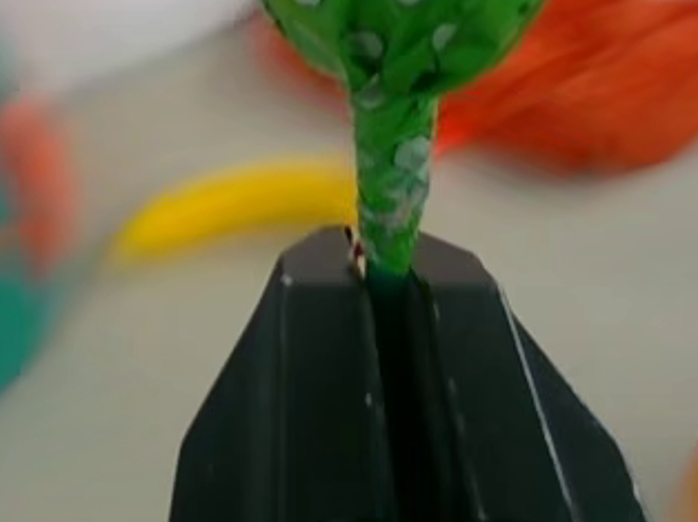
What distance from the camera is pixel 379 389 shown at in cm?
6.9

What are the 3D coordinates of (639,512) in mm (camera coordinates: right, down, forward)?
(20, 17, 63)

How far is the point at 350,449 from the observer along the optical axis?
63 millimetres

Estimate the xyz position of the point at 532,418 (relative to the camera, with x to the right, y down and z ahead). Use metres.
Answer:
(0.013, 0.012, 0.067)

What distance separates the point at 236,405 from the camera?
2.67 inches

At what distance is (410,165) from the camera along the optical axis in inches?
3.27

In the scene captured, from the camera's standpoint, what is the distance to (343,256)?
85mm

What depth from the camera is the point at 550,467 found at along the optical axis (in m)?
0.06

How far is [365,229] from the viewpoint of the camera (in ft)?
0.28

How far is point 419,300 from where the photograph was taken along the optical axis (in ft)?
0.26

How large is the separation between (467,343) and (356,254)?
0.059 ft

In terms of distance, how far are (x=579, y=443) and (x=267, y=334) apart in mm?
26

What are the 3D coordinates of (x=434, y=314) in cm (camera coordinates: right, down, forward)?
(0.7, 0.4, 7.7)

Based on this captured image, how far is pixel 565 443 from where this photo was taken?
0.07 meters
